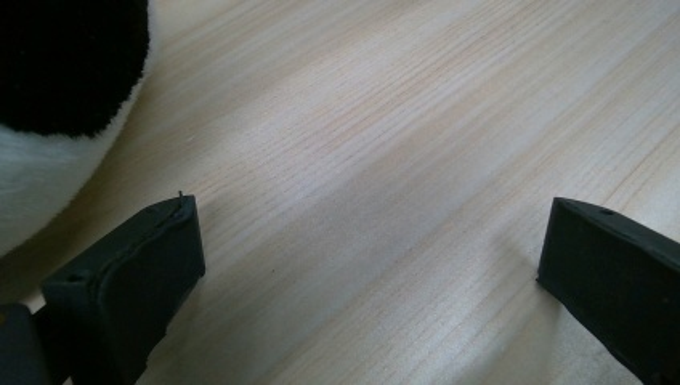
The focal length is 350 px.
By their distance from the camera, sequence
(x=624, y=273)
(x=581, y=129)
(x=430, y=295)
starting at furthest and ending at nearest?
(x=581, y=129) > (x=430, y=295) > (x=624, y=273)

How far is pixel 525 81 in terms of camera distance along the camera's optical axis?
13.0cm

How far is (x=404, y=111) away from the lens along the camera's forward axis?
0.123m

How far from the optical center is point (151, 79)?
129 mm

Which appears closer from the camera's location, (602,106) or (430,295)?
(430,295)

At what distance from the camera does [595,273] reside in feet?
0.240

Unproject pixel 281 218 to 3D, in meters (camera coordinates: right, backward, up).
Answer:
(-0.018, -0.106, -0.008)

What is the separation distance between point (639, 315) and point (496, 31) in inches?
4.57

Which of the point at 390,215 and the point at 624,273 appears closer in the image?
the point at 624,273

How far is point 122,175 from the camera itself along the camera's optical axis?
0.368 feet

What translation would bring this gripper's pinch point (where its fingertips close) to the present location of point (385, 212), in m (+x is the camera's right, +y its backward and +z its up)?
(0.004, 0.006, 0.001)

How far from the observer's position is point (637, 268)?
6.5 cm

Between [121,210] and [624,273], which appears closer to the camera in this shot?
[624,273]

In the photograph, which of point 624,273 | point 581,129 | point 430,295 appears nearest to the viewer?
point 624,273

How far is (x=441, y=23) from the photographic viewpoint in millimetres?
141

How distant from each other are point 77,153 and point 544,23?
0.167 m

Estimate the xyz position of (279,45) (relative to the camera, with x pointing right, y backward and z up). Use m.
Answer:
(-0.024, -0.136, 0.058)

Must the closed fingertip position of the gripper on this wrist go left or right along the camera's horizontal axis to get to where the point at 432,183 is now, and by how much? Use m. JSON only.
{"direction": "right", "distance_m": 0.020}

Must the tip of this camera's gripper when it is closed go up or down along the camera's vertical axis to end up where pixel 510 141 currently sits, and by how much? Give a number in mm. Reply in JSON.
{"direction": "up", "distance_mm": 25}

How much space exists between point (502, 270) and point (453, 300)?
0.018 metres

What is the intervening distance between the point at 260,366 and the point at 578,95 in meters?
0.140

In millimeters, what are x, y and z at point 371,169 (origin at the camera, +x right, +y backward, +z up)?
(10, -113, 8)

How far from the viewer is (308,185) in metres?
0.111

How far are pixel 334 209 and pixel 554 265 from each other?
6.0 cm

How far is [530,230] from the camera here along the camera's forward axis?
0.343 feet

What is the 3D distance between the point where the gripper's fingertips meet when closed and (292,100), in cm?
5.0

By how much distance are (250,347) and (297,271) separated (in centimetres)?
2.3
